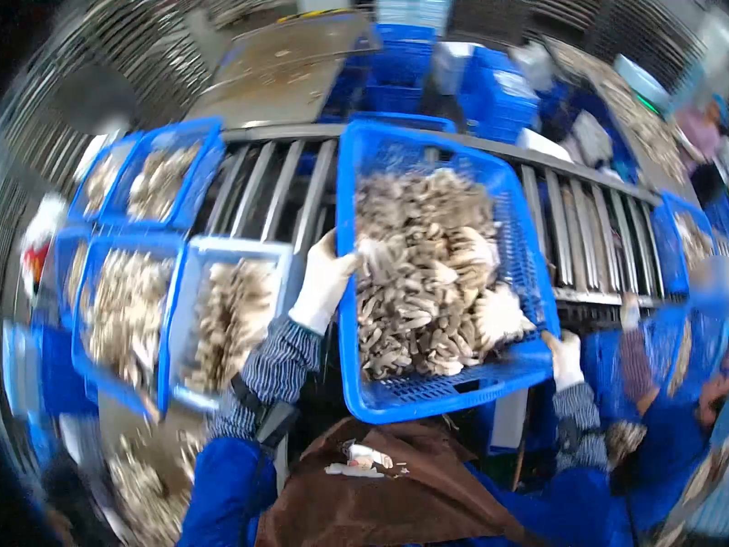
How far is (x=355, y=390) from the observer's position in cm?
37.4

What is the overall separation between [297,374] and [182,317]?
1.405 feet

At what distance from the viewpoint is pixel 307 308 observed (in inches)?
14.98

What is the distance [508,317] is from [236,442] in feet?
1.803

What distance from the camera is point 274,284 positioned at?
23.02 inches

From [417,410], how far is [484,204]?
0.501m

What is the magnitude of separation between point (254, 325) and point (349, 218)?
1.033ft

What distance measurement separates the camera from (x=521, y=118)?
4.345ft

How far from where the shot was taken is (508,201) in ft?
2.329

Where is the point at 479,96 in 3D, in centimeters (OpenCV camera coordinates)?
(75.7, -122.5, 151.7)

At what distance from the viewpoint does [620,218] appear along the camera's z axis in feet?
2.541

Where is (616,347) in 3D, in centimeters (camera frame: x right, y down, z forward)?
(90.4, 27.6, 67.6)

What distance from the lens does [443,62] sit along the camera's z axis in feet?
5.629

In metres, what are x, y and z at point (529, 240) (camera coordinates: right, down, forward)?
(0.410, -0.084, 0.608)

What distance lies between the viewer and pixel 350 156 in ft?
1.654

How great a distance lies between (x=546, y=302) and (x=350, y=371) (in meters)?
0.458

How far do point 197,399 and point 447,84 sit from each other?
2592 mm

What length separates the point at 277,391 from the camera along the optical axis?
0.344 meters
